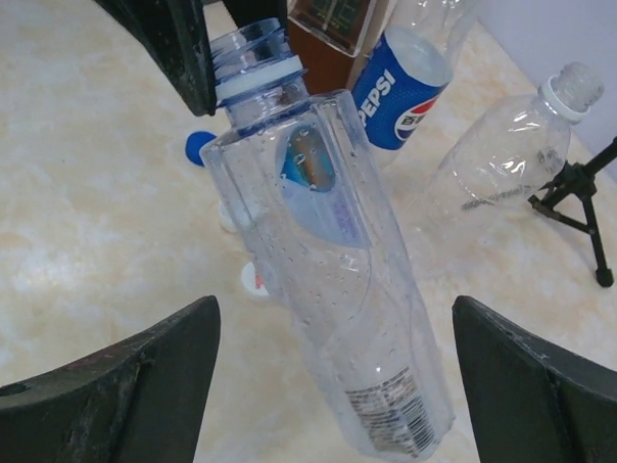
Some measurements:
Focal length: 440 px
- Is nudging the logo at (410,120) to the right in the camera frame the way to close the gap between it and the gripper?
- no
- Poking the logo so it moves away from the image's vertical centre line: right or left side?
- left
